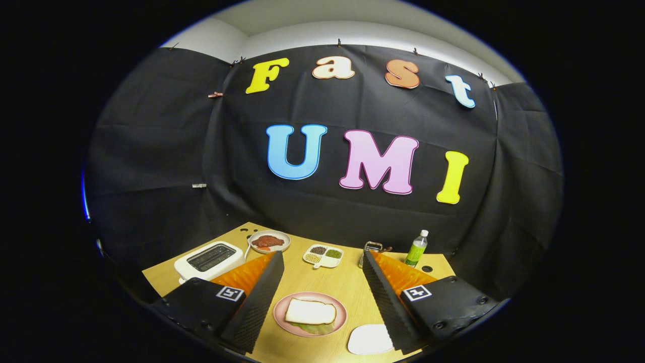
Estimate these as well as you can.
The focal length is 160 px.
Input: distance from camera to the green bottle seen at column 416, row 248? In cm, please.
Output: ~52.6 cm
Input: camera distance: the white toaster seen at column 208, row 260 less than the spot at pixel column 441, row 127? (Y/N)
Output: Y
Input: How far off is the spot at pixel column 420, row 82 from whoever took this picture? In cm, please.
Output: ~57.2 cm
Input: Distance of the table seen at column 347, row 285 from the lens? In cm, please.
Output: ~47.2 cm
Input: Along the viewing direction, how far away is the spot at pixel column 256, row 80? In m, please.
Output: ~0.748 m
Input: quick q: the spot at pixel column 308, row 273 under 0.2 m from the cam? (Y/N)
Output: N
